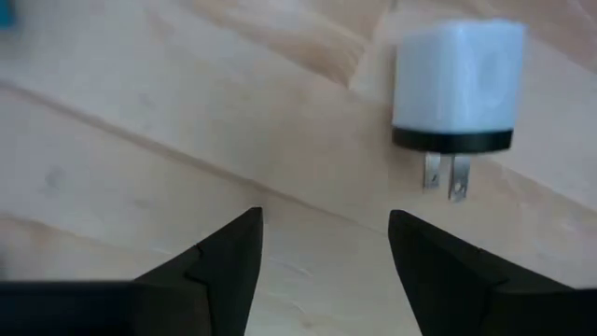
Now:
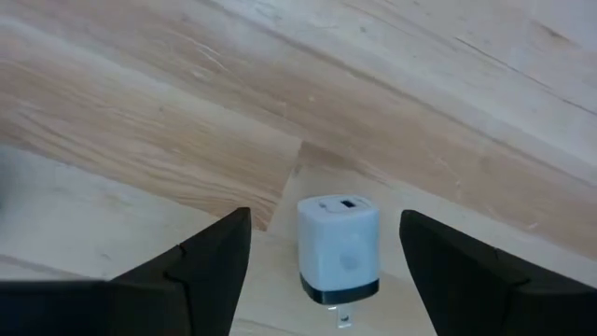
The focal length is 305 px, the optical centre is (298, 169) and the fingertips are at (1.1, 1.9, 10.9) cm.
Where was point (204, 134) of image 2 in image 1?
out of view
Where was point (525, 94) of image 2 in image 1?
out of view
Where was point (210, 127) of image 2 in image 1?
out of view
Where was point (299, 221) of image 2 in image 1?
[399, 63]
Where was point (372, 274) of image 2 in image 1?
[510, 120]
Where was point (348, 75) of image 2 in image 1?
out of view
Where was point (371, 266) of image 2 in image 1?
[512, 105]
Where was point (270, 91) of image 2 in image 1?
out of view
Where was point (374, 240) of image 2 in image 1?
[519, 69]
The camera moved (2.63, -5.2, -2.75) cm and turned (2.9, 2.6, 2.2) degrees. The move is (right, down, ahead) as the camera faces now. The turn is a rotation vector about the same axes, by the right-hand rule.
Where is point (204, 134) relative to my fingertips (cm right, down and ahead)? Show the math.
Same point in image 1: out of view, so can't triangulate
Estimated depth: about 12.4 cm
Right of the camera = (x - centre x) * depth / focal length = (204 - 298) * 12.4 / 305 = -3.8 cm
Down from the camera = (y - centre y) * depth / focal length = (134 - 169) * 12.4 / 305 = -1.4 cm
From the fingertips = (right, down, depth) - fingertips = (-3.8, -1.4, 12.4) - (1.1, 1.9, 10.9) = (-4.9, -3.3, 1.5) cm
Between the fingers? no
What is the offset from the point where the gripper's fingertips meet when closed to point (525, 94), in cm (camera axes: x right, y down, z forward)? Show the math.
Same point in image 1: out of view, so can't triangulate
Estimated depth: about 14.0 cm
Right of the camera: about 10.6 cm
Down from the camera: about -3.5 cm
From the fingertips = (right, down, depth) - fingertips = (10.6, -3.5, 14.0) - (1.1, 1.9, 10.9) = (9.5, -5.4, 3.1) cm
Between the fingers? no
